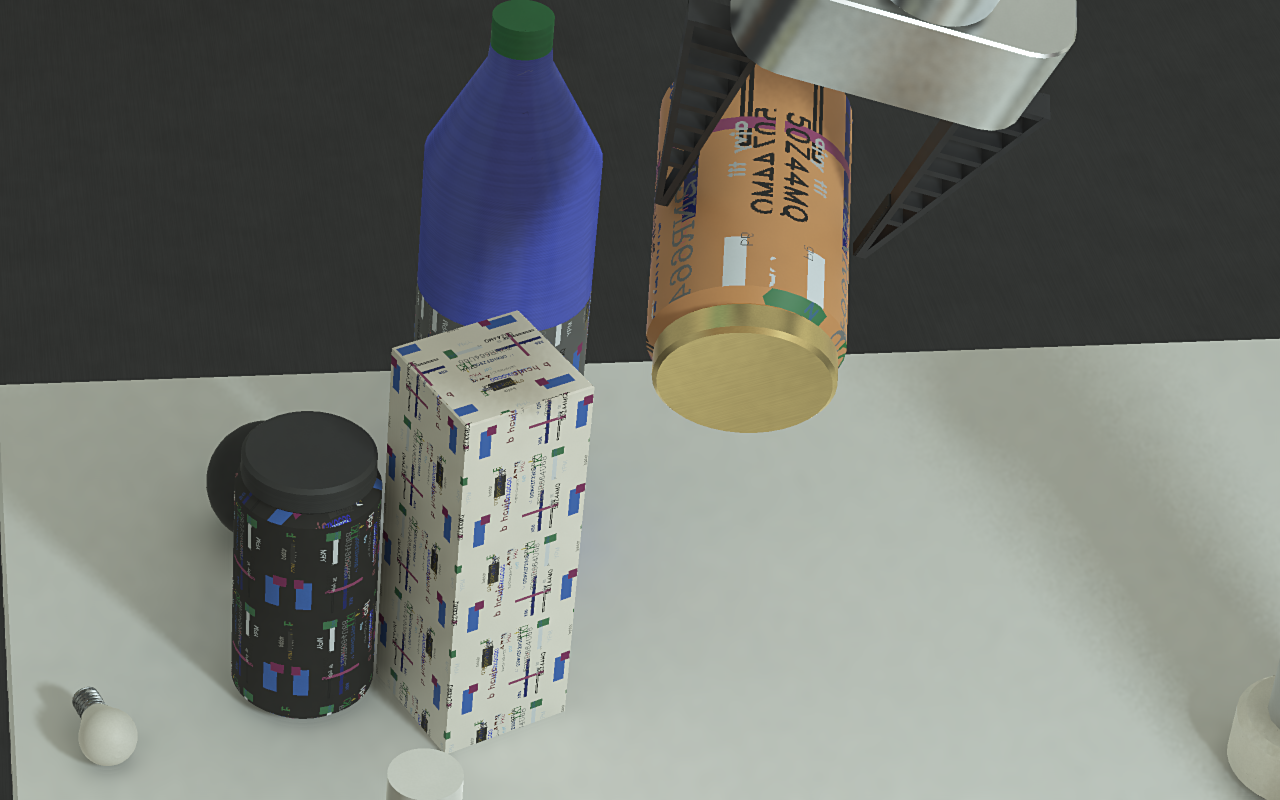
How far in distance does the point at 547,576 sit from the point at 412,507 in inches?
2.90

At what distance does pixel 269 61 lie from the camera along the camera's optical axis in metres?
3.653

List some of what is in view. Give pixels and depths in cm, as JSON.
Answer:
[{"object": "jar", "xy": [755, 261], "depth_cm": 146.8}, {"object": "bulb", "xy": [103, 729], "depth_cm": 171.0}]

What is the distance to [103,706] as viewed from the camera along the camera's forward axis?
1.725 metres

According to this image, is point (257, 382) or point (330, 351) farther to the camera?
point (330, 351)

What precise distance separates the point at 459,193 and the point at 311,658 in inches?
9.29

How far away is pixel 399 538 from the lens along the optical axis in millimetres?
1728

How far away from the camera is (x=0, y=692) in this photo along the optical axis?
9.380 feet

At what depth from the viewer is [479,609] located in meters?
1.706

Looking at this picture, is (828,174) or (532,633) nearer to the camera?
(828,174)

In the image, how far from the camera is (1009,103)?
55.08 inches

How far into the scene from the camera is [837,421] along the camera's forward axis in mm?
1998

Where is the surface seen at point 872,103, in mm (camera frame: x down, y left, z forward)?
(-305, -239, 3683)

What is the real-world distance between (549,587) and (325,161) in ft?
6.022

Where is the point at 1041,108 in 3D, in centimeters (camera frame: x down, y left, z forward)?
(-11.7, -16.1, 144.0)

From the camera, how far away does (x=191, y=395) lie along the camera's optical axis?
196.8cm

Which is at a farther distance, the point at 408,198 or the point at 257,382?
the point at 408,198

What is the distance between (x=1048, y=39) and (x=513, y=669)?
50.4 cm
